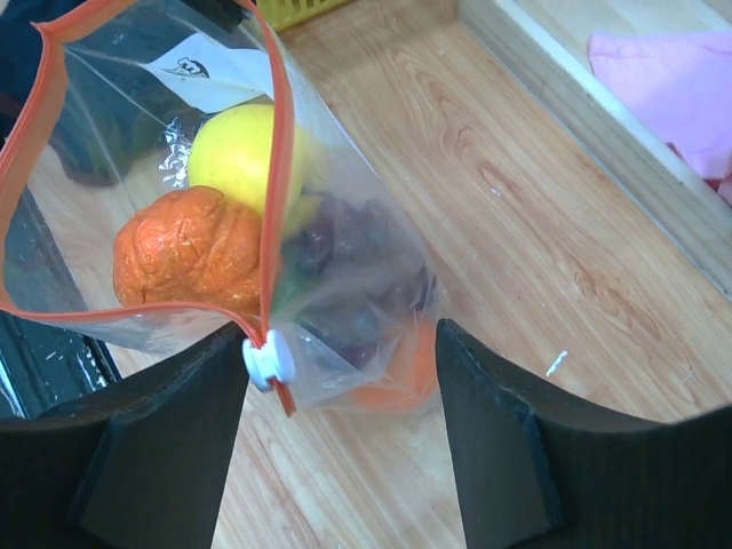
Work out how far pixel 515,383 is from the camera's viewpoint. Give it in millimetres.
Depth: 90 millimetres.
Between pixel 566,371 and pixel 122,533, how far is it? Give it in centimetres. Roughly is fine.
It comes to 35 centimetres.
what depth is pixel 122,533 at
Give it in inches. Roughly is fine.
It's about 3 inches away.
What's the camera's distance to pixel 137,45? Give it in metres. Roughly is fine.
That's 0.20 metres.
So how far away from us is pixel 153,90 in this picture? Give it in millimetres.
Approximately 227 millimetres.
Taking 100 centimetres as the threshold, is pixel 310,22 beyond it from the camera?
nope
